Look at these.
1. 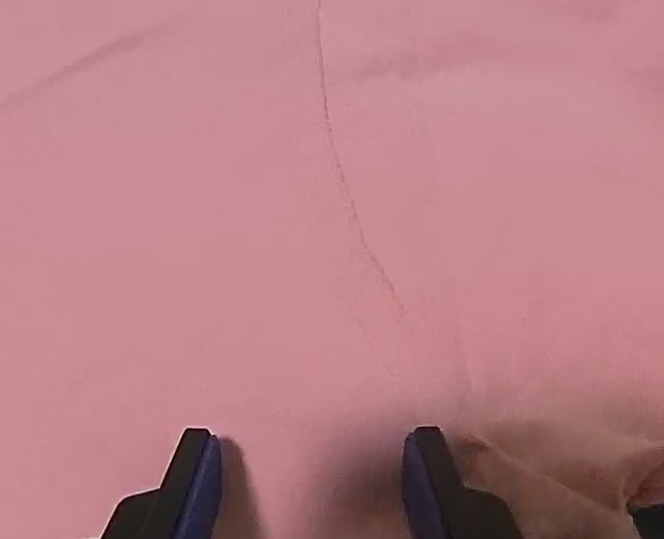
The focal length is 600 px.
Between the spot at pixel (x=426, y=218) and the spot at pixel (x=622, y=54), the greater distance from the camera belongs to the spot at pixel (x=622, y=54).
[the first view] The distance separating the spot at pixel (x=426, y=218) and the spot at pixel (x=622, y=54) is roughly 3.7in.
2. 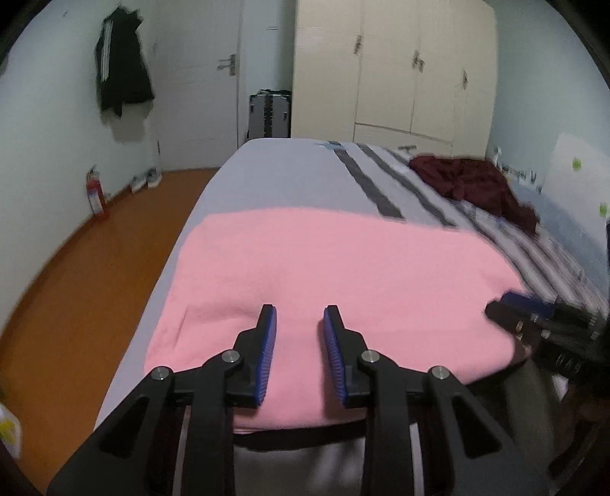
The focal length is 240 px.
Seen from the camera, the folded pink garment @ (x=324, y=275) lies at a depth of 6.3in.
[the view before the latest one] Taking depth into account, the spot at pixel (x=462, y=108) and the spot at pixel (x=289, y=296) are 2.9in apart.
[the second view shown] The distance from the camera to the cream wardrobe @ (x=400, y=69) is 40.5in.
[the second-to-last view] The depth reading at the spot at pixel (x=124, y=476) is 4.7in.
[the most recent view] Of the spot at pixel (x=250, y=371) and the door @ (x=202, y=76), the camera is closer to the spot at pixel (x=250, y=371).
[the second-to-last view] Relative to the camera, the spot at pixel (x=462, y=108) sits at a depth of 6.3in.
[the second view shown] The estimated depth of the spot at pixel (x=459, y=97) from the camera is 43.0in.
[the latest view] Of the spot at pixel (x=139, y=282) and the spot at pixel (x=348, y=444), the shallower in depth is the spot at pixel (x=348, y=444).
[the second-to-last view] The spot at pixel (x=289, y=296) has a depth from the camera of 5.4in.
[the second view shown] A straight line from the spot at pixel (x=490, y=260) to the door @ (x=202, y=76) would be 82.9in long.
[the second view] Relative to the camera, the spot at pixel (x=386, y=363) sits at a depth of 2.8in.
